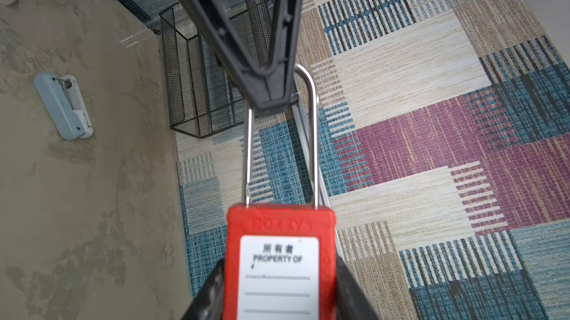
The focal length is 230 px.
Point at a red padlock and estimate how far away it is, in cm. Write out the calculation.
Location: (279, 313)
Endpoints: (230, 207), (326, 207)
Size in pixels = 326 - 230 = 96 px
Physical size: about 3.3 cm
Depth = focal length * physical size / size in pixels = 230 * 3.3 / 96 = 7.9 cm
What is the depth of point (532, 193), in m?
0.469
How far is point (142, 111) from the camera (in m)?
0.593
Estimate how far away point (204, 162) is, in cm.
68.0
